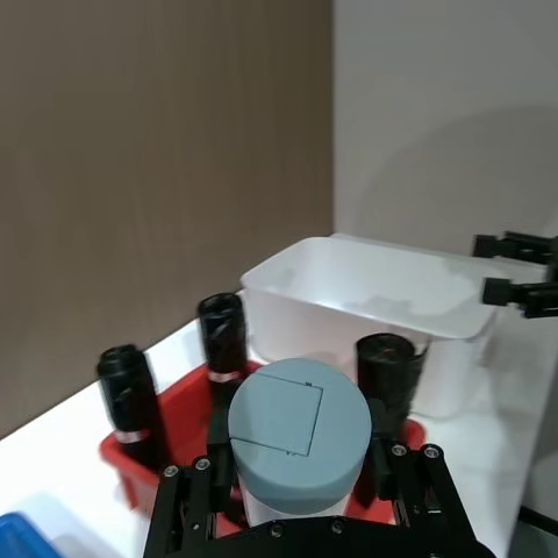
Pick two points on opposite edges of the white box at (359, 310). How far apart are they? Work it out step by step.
Real size: about 29.7 cm
Endpoints: (242, 277), (482, 345)
Size in the image = sqrt((482 - 242)^2 + (345 - 277)^2) = 249 px
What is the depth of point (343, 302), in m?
0.729
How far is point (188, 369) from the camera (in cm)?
62.0
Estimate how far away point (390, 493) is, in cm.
15.6
